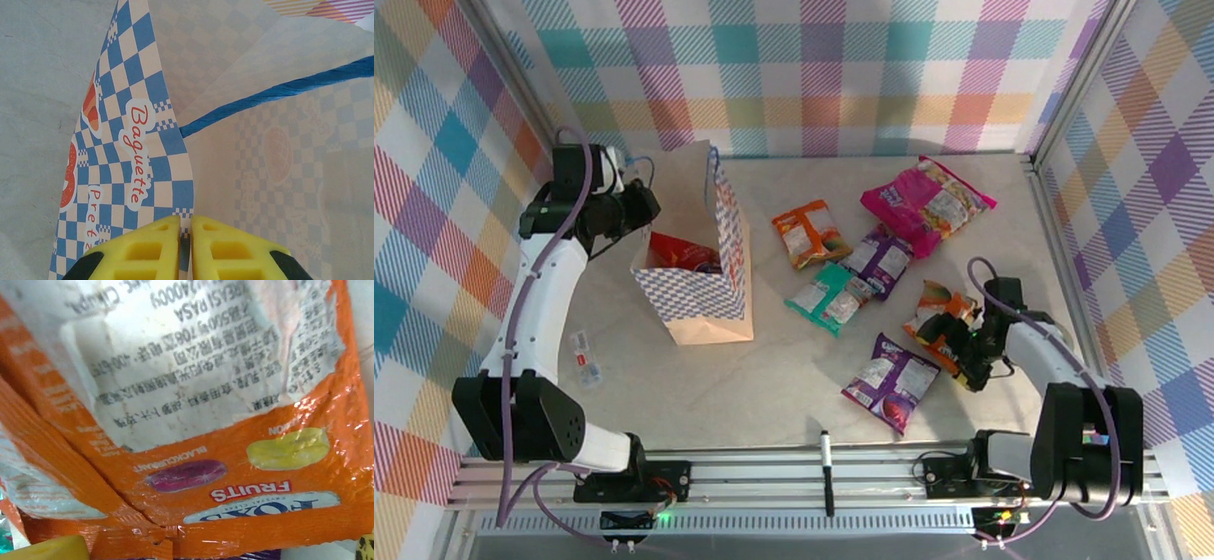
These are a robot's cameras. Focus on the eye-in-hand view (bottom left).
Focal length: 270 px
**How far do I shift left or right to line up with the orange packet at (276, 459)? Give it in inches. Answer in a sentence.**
The lateral offset of the orange packet at (276, 459) from the gripper fingertips is 0.5 inches right.

